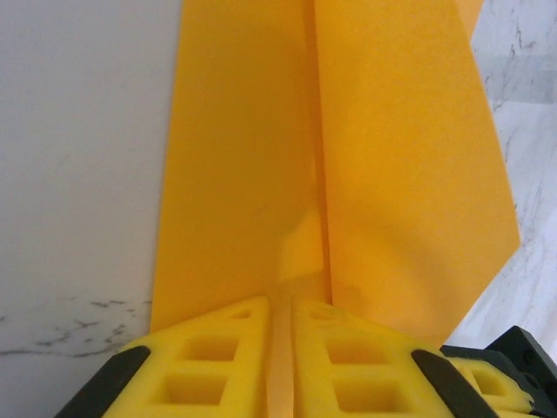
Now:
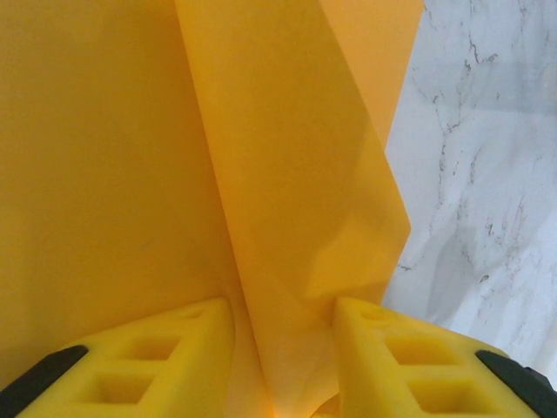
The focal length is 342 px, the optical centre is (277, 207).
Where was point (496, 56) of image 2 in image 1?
[534, 43]
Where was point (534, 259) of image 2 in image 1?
[545, 243]
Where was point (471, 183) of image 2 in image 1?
[505, 162]
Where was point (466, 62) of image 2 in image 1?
[512, 47]
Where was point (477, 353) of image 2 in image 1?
on the gripper
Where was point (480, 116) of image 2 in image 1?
[517, 99]
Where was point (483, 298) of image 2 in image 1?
[503, 276]
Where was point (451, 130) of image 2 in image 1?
[495, 110]
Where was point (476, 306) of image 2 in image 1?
[498, 284]
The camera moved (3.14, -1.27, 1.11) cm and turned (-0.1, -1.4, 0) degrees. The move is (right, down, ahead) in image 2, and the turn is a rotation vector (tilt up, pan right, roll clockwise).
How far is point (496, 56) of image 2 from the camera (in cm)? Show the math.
Same point in image 1: (534, 43)
Lens distortion: small
Without the rotation = (534, 43) rotated by (0.1, 1.4, 0) degrees = (548, 39)
Disparity in x = 548 - 496 = 52 px
Pixels from centre = 548 - 277 = 271 px
Depth = (focal length * move right - pixels from centre * move ahead) / disparity = (342 * 3.14 - 271 * 1.11) / 52 = (1073.88 - 300.81) / 52 = 773.07 / 52 = 14.9 cm
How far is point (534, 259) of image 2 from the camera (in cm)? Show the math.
Same point in image 1: (545, 243)
Lens distortion: small
Without the rotation = (545, 243) rotated by (0.1, 1.4, 0) degrees = (559, 243)
Disparity in x = 559 - 534 = 25 px
Pixels from centre = 559 - 277 = 282 px
Depth = (focal length * move right - pixels from centre * move ahead) / disparity = (342 * 3.14 - 282 * 1.11) / 25 = (1073.88 - 313.02) / 25 = 760.86 / 25 = 30.4 cm
